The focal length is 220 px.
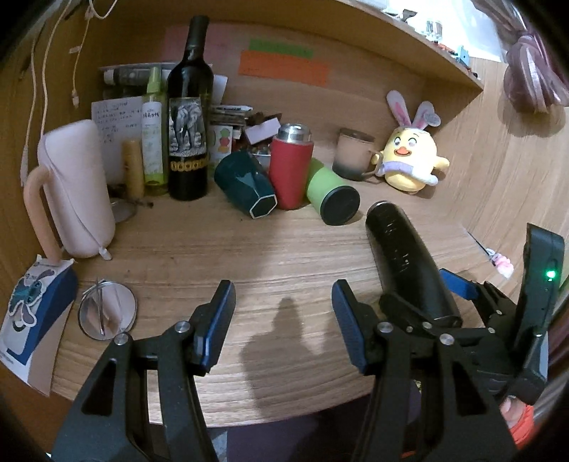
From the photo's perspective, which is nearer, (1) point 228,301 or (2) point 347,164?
(1) point 228,301

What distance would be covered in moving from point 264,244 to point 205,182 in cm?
15.7

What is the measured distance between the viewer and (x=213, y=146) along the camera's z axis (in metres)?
0.361

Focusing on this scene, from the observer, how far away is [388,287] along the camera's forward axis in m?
0.189

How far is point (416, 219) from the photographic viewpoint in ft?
1.304

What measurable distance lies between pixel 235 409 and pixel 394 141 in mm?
611

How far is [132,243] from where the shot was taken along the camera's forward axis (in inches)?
8.82

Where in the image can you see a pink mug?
(75, 192)

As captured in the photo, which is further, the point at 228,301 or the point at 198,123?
the point at 198,123

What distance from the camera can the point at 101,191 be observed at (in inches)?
7.09

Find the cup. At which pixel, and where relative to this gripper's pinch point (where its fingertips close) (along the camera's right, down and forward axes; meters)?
(405, 263), offset (0.117, -0.003, 0.055)

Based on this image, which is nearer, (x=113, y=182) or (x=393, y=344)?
(x=393, y=344)

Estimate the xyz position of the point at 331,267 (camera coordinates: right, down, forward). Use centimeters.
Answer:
(5.5, 4.3, 24.9)

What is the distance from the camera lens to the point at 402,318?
126mm

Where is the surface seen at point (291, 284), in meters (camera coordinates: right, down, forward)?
(0.007, 0.055, 0.219)

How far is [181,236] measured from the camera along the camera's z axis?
0.253m

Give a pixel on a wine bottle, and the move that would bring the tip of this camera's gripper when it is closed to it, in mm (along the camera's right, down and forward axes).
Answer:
(189, 117), offset (-130, -189, 118)

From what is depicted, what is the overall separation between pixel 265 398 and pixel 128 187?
1.185ft

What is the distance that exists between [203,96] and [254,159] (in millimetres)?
125

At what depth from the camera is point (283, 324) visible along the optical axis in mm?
178

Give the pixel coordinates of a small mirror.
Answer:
(107, 312)
